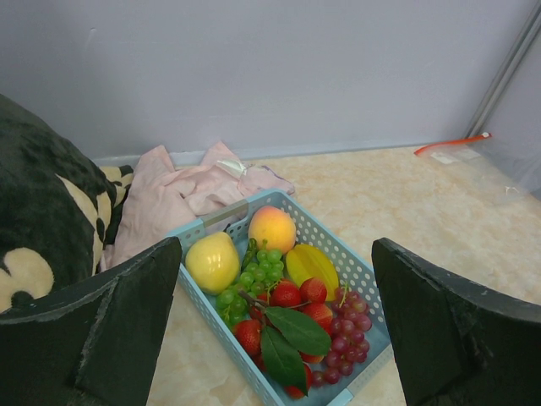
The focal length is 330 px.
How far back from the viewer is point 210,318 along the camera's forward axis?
0.407 meters

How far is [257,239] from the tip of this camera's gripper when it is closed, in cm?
35.5

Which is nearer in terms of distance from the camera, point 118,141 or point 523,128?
point 118,141

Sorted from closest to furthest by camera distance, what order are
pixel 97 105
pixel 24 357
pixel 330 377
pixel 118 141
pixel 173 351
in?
1. pixel 24 357
2. pixel 330 377
3. pixel 173 351
4. pixel 97 105
5. pixel 118 141

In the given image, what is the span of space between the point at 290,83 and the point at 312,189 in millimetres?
230

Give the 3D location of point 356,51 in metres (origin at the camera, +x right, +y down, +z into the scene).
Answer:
(0.171, -0.321, 0.692)

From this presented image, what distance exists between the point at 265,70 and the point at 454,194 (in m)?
0.496

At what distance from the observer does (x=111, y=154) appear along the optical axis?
0.687 meters

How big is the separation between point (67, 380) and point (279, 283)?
14.70 inches

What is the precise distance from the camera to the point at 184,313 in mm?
457

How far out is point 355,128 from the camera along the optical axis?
2.728 ft

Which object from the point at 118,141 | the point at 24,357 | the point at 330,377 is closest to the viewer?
the point at 24,357

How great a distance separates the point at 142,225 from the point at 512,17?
2.976 ft

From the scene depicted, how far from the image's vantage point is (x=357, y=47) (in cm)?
68.8

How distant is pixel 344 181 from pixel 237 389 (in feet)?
1.562

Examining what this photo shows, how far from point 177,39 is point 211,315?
472mm

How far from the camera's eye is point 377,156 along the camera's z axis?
0.824 meters

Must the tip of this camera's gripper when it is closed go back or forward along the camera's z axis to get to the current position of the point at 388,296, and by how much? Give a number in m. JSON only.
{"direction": "back", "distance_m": 0.021}

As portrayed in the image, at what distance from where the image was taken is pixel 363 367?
42.5 cm

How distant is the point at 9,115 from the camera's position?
0.385 m

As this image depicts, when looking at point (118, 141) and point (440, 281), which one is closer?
point (440, 281)

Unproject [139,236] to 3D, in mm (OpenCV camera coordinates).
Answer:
(-202, 49, 490)

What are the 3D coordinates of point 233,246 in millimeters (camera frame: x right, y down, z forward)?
(-60, 62, 482)

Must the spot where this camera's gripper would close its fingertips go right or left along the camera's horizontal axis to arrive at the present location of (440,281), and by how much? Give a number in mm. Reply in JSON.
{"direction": "right", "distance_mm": 47}

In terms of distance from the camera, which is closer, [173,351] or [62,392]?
[62,392]

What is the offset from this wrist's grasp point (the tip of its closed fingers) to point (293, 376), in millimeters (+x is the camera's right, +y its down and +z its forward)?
(19, 165, 200)

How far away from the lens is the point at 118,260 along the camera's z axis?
46.0 centimetres
